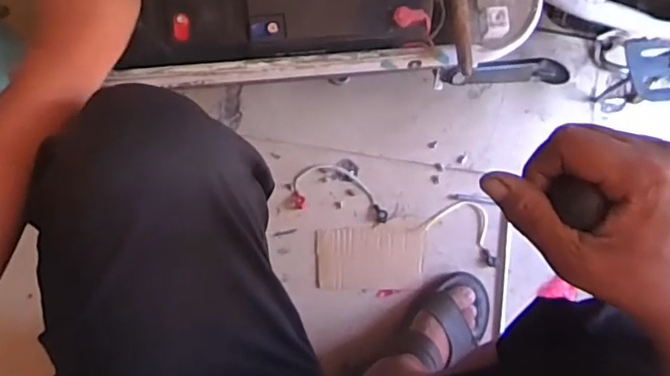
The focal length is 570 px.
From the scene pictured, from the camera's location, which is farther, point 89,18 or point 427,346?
point 427,346

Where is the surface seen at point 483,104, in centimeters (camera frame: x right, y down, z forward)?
(24.5, -13.8, 95.0)

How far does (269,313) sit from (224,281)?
6.7 cm

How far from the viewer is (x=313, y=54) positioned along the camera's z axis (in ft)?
1.987

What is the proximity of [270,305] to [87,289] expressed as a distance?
14.2 cm

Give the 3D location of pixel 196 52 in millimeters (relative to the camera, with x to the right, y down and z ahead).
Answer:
(-139, -136, 575)

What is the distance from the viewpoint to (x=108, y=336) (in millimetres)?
417

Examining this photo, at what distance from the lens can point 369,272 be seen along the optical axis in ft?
2.949

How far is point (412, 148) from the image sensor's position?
0.922 meters

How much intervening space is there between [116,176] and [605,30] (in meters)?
0.635

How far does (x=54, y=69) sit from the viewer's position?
47.1cm

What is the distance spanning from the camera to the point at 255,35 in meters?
0.573

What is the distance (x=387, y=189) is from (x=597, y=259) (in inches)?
24.04

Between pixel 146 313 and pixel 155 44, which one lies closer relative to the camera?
pixel 146 313

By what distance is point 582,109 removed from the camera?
0.980 metres

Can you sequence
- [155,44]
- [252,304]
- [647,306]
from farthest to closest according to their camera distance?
[155,44] → [252,304] → [647,306]

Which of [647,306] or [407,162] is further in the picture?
[407,162]

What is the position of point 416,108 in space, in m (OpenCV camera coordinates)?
(0.132, -0.129, 0.923)

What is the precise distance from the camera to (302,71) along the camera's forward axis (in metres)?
0.596

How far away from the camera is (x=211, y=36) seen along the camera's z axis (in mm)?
572

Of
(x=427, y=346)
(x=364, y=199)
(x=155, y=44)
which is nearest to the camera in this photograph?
(x=155, y=44)

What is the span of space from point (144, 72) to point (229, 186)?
0.224 meters

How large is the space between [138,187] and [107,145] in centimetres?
3.4
